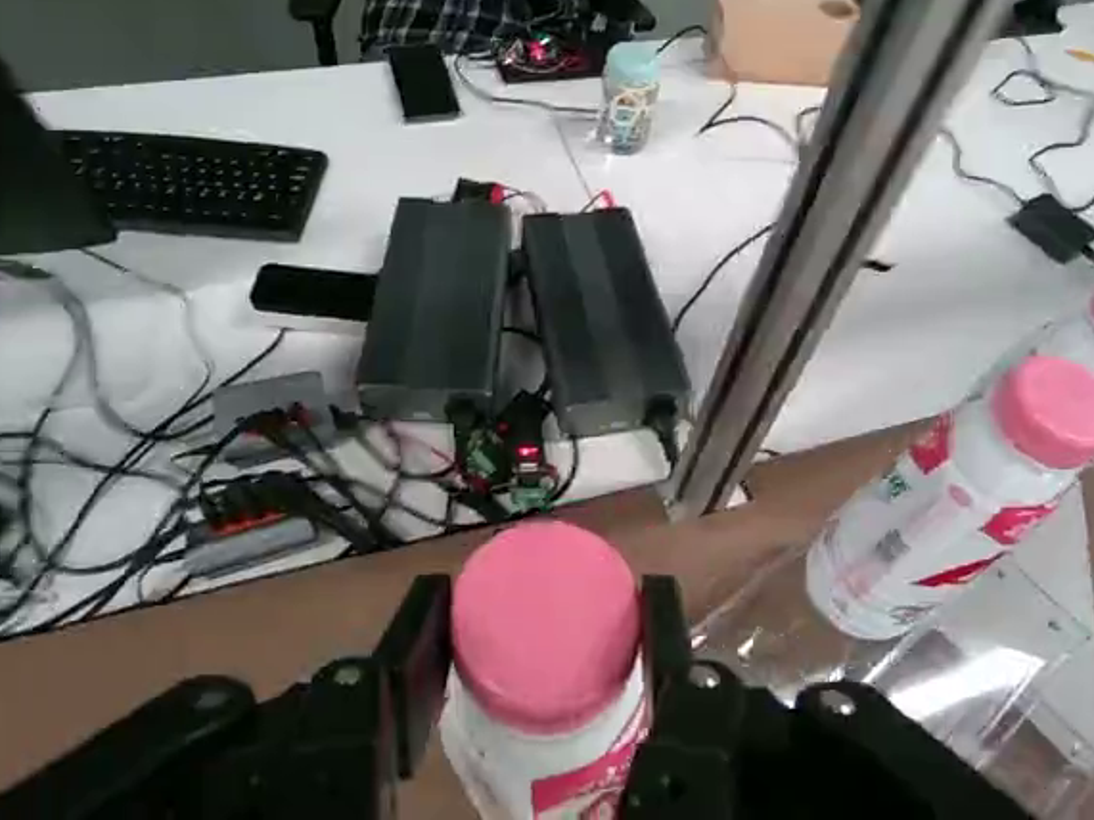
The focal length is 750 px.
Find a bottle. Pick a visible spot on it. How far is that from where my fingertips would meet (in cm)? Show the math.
Where the fingertips would meet: pixel (548, 612), depth ≈ 15.6 cm
Bottle: pixel (901, 550), depth ≈ 38.2 cm
Ahead = object depth - fingertip depth = 38.2 - 15.6 = 22.6 cm
Right of the fingertips ≈ 17.0 cm
Down from the fingertips ≈ 4.2 cm
Straight-line distance = sqrt(ahead^2 + right^2 + down^2) = sqrt(22.6^2 + 17.0^2 + 4.2^2) = 28.6 cm
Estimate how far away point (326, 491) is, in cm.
63.2
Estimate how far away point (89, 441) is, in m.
0.647
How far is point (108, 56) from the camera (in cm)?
225.4
